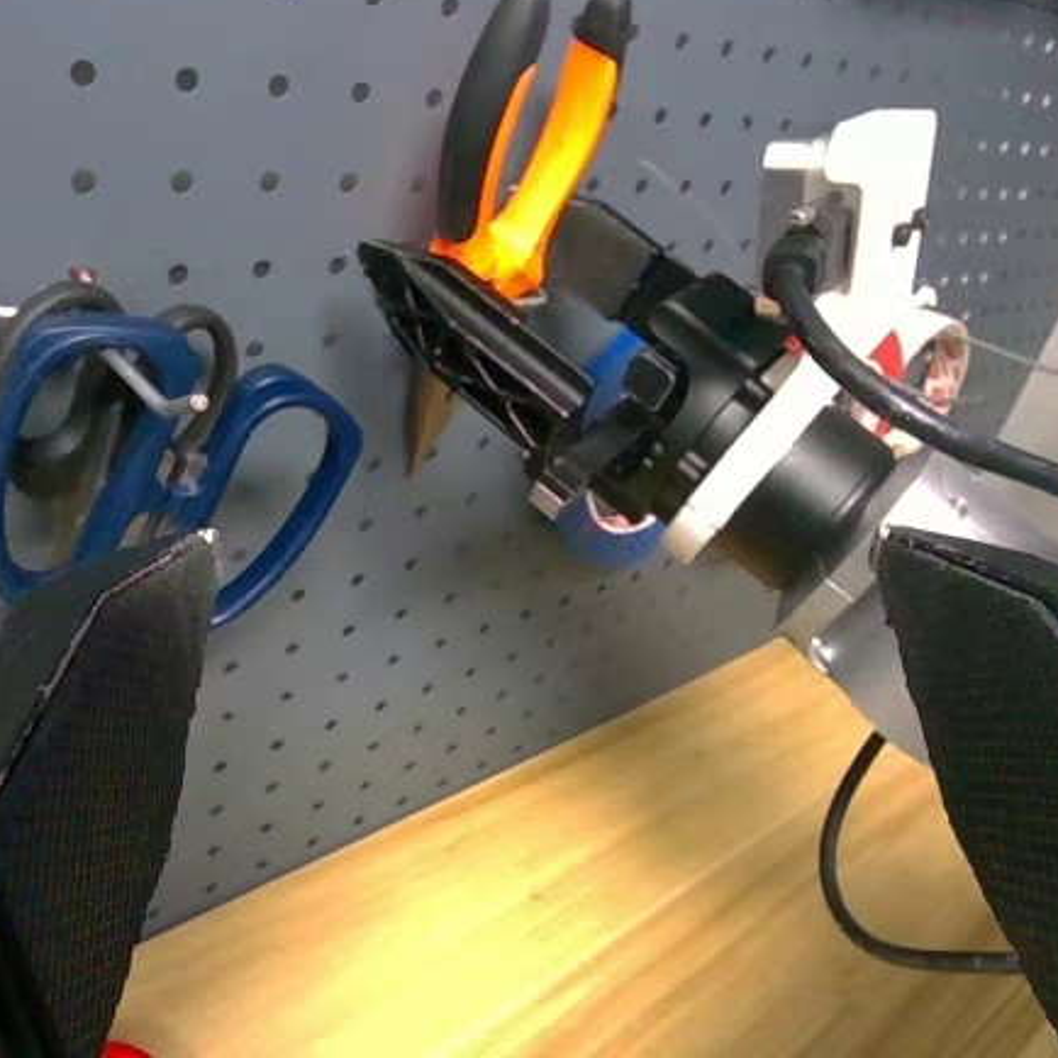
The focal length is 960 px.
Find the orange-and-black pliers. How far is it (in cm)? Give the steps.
Location: (500, 242)
Edge pixels: (453, 95), (593, 153)
Size in pixels = sqrt((593 - 453)**2 + (153 - 95)**2) = 152 px
True size ~ 4.6 cm
Depth = focal length * true size / size in pixels = 960 * 4.6 / 152 = 29.1 cm
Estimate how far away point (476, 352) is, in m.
0.266
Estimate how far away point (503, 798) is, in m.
0.450
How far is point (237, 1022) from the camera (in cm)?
35.0
